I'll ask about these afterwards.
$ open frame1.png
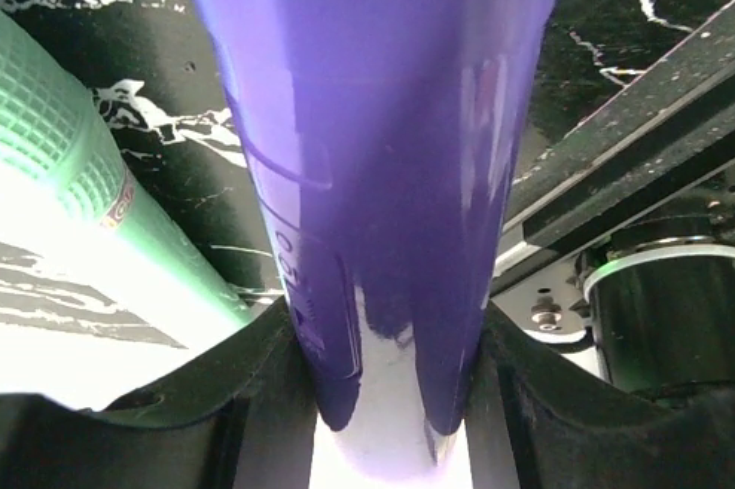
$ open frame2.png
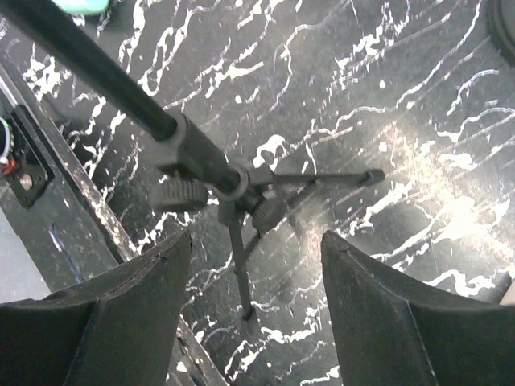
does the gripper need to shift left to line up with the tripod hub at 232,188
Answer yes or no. yes
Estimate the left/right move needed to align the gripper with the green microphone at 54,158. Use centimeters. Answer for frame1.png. 7.7 cm to the left
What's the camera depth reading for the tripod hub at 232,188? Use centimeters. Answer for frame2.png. 16.8 cm
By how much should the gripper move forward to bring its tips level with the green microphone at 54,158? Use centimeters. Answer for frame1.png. 1.4 cm
